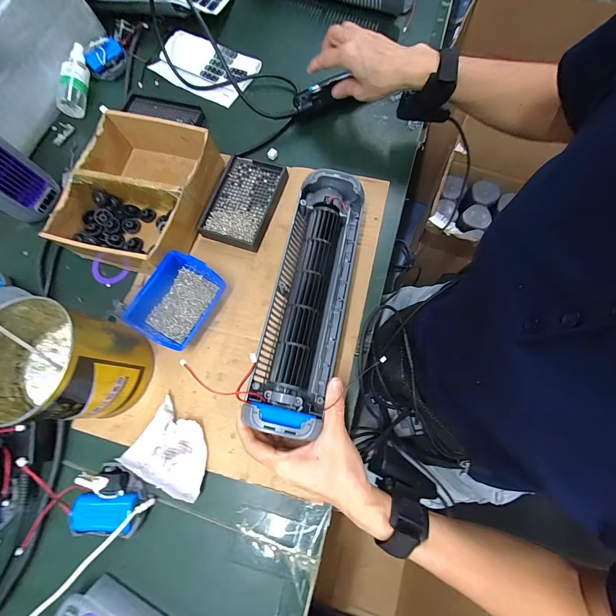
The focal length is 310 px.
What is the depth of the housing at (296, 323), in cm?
35.6
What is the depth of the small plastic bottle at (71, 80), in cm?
54.0
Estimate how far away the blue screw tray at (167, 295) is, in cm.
40.5
